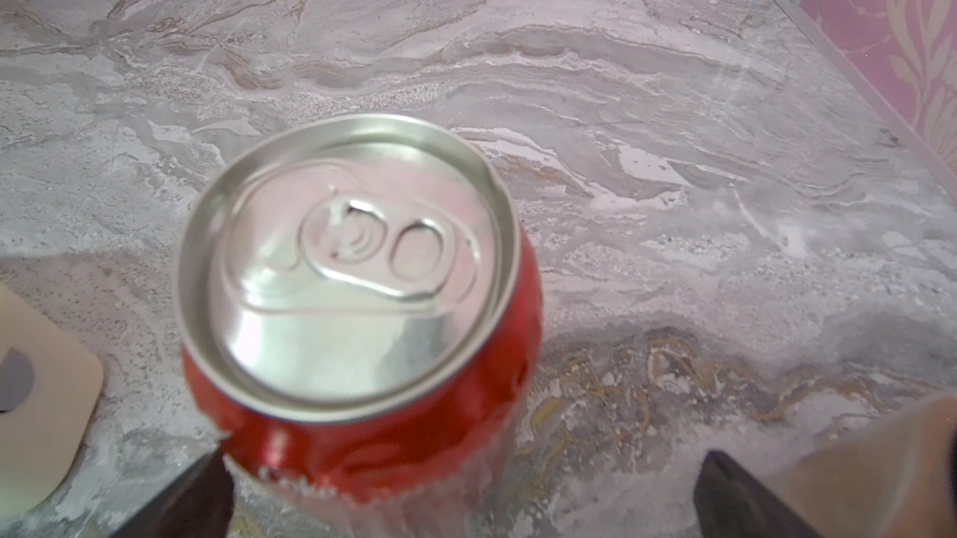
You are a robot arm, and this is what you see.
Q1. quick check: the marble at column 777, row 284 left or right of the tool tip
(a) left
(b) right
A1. b

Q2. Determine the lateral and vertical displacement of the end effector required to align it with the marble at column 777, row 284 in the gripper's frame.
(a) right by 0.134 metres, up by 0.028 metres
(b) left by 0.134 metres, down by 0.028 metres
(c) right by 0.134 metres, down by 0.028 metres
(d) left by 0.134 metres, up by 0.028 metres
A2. c

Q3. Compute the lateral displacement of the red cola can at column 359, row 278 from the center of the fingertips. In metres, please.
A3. Left by 0.015 metres

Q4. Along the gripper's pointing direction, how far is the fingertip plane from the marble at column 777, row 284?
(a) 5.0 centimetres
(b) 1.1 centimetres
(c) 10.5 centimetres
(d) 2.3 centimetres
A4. c

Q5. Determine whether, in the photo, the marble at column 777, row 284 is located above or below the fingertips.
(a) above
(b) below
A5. a

